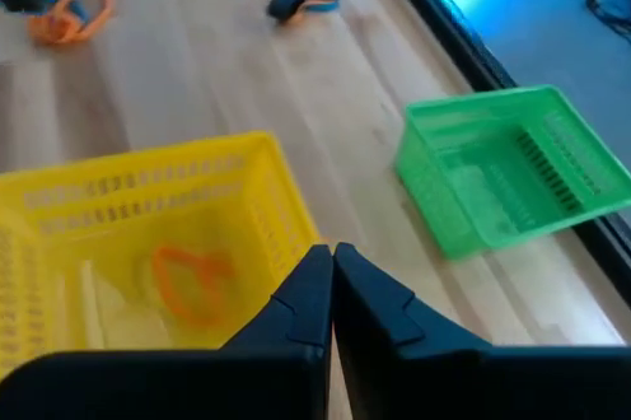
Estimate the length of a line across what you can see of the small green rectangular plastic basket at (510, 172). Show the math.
Actual span ≈ 15.0 cm
Edges: (409, 192), (593, 132)
Apparent span = √((593 - 409)² + (192 - 132)²) = 194 px
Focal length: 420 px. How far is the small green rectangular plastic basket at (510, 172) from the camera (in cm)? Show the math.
Distance = focal length · actual span / apparent span = 420 · 15.0 / 194 = 32.5 cm
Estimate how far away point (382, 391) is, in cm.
6.4
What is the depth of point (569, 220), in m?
0.260
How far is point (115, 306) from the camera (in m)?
0.228
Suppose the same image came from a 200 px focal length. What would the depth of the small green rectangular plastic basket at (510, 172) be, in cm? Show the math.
Distance = focal length · actual span / apparent span = 200 · 15.0 / 194 = 15.5 cm
